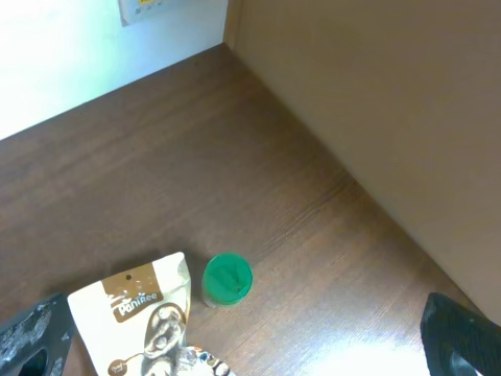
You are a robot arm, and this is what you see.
Input: How wide does the hand have to open to take the green-lidded jar, in centimeters? Return JSON.
Output: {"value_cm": 6.5}
Input: What is the depth value of the green-lidded jar, in centimeters? Return JSON.
Output: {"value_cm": 45.2}
